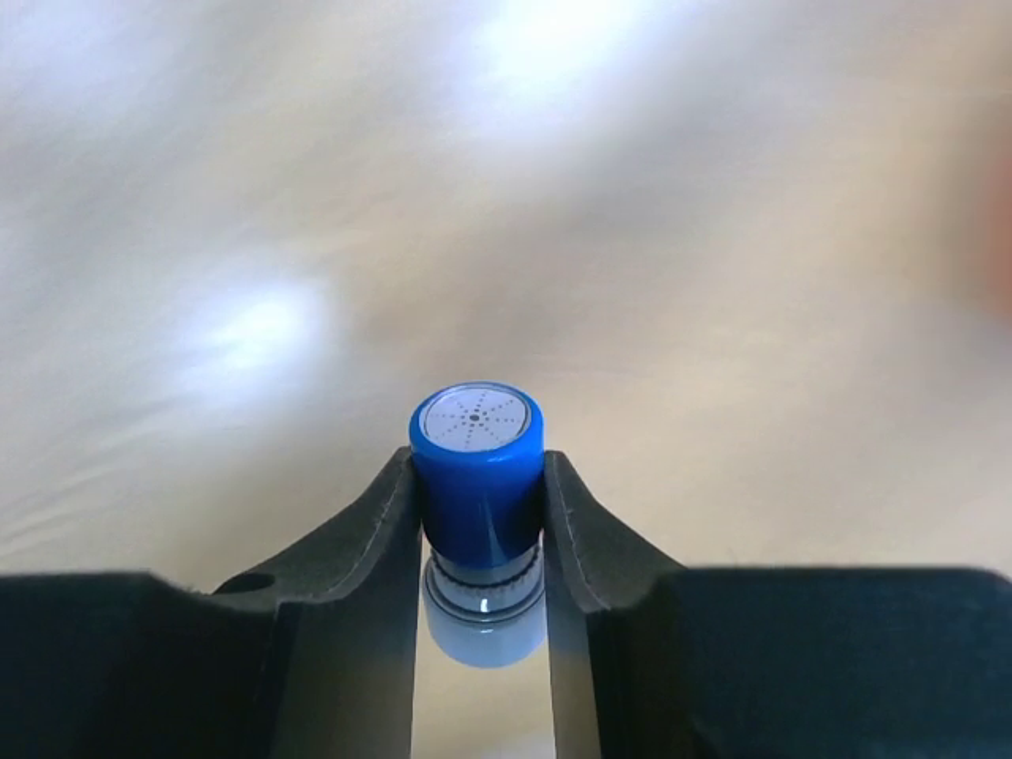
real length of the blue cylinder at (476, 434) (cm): 3.9
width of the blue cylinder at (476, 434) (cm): 2.4
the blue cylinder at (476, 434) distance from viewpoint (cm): 12.2
